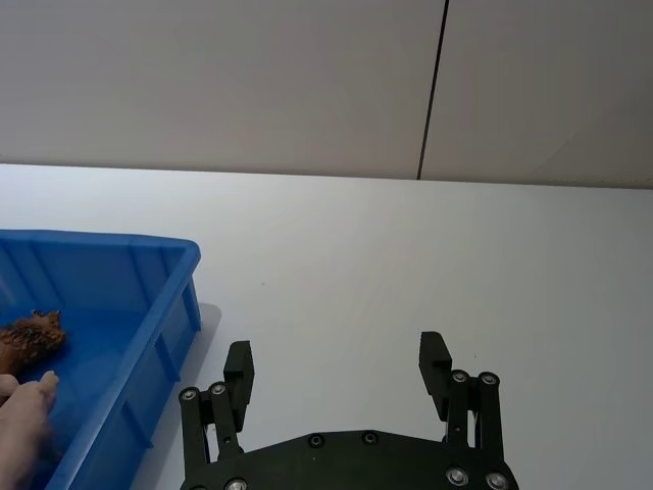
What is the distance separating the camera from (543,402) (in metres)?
0.273

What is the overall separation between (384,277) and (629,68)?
0.359m

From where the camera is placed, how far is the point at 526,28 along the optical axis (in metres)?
0.420

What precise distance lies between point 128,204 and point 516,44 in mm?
468

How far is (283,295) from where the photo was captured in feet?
1.159

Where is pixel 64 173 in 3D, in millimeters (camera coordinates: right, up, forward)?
(-340, 95, 520)

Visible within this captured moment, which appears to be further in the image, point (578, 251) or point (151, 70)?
point (151, 70)

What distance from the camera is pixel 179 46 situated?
1.487 ft

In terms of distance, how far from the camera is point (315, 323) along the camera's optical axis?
0.329m

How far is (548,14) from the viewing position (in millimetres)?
411

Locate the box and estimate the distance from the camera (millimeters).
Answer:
[102,243], 288 millimeters

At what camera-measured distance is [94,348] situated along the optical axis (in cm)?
29.6

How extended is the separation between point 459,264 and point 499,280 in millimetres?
38

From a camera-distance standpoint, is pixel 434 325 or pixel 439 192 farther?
pixel 439 192

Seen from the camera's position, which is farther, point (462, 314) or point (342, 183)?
point (342, 183)

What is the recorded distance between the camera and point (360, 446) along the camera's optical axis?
0.111 metres

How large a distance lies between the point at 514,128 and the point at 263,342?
392 mm

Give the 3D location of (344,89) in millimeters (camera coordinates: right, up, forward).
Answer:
(23, 183, 470)
